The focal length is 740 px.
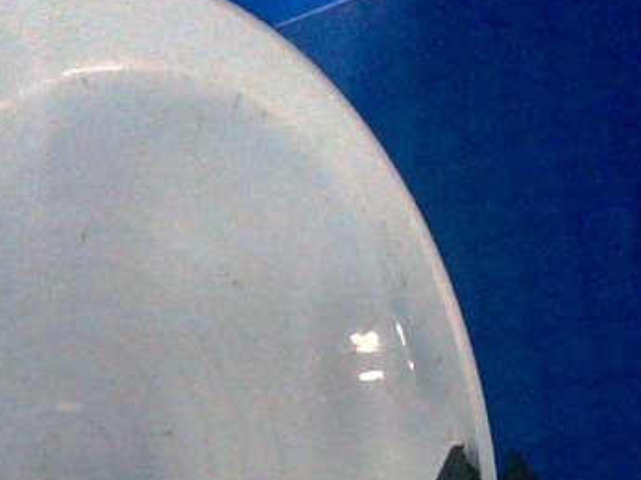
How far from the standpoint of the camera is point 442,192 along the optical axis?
310 mm

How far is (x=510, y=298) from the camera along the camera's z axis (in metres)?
0.279

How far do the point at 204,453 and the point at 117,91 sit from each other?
0.068m

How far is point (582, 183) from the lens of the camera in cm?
28.3

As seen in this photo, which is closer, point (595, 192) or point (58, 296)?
point (58, 296)

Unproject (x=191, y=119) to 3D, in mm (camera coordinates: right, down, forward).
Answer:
(-22, -21, 136)

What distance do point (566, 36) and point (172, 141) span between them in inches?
8.59

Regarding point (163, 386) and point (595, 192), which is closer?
point (163, 386)

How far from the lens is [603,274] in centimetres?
26.4

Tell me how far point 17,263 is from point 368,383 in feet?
0.264

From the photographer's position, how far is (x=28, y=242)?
0.153 m

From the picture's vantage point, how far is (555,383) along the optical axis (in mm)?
257

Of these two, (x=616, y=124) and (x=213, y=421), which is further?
(x=616, y=124)

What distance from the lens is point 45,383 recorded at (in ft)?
0.479

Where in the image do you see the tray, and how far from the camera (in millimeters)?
(126,379), 137 millimeters

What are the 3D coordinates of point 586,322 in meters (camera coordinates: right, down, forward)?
(0.097, 0.030, 0.260)

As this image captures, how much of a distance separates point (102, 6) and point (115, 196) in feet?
0.108

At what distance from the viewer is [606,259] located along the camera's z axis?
0.873 ft
